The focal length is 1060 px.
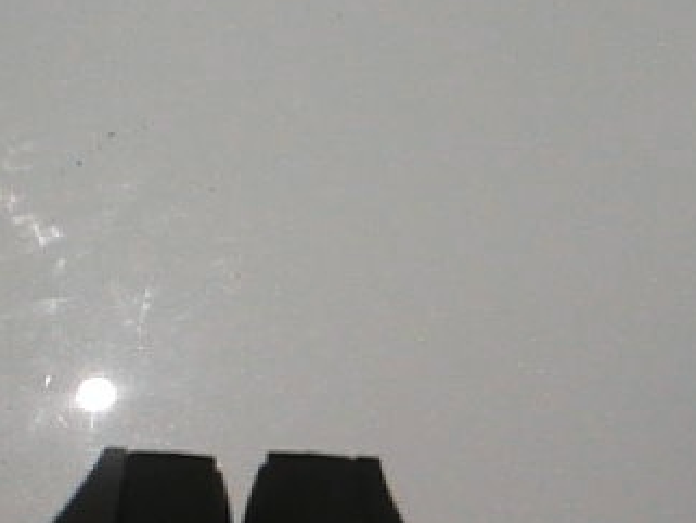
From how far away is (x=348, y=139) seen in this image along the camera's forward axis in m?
0.391

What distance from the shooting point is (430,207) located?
1.236 ft

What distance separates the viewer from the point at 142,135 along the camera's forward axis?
1.233ft

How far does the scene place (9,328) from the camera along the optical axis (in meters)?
0.318

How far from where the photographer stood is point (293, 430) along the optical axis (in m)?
0.313

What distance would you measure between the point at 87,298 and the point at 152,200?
1.82 inches

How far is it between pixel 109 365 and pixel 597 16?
26.1 cm

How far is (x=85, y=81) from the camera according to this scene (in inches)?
15.28

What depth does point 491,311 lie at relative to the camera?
353mm

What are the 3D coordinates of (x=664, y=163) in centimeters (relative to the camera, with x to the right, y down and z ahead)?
(11.6, -3.6, 40.9)

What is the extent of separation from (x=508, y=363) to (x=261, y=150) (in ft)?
0.378

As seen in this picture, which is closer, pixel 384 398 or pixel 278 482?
pixel 278 482

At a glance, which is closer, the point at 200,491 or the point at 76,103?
the point at 200,491

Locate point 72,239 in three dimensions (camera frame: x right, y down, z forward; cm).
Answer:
(-9.0, -0.7, 34.2)

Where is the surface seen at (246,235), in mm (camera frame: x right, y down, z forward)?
(-34, -9, 356)

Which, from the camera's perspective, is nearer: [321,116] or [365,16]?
[321,116]

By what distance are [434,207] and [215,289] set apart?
8.6cm

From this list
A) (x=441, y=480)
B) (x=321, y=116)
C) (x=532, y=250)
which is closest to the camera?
(x=441, y=480)

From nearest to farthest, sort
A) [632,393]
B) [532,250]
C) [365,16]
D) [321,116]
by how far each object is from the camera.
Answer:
[632,393], [532,250], [321,116], [365,16]

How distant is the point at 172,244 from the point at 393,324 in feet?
0.253

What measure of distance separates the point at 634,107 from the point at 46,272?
233 millimetres

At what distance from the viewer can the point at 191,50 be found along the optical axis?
0.408m

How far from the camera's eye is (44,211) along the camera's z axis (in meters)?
0.347
